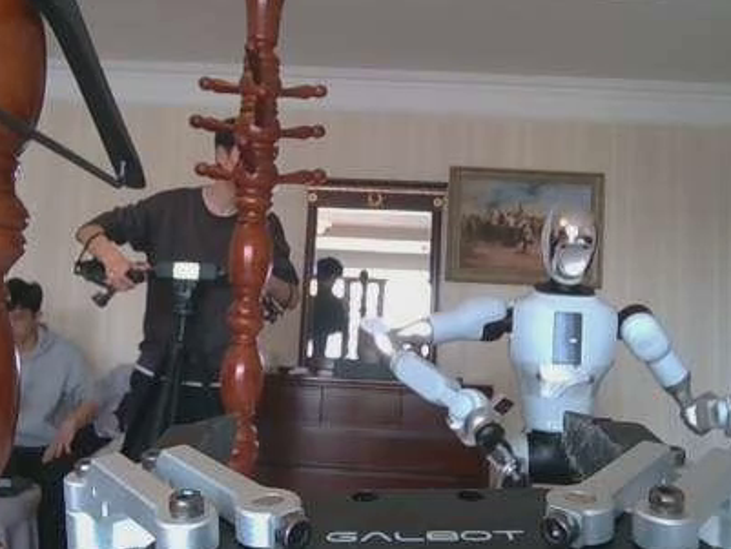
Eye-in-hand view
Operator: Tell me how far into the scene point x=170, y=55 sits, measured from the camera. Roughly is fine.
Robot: 150 inches
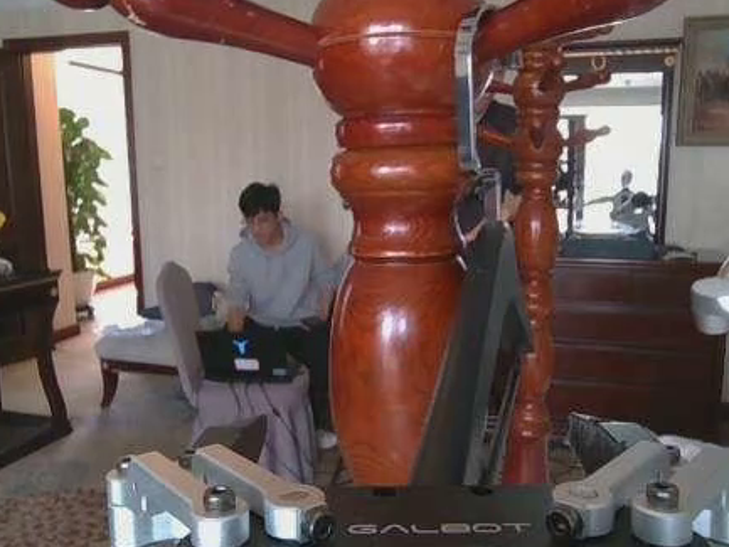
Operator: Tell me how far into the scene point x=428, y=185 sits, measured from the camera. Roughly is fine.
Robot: 12 inches
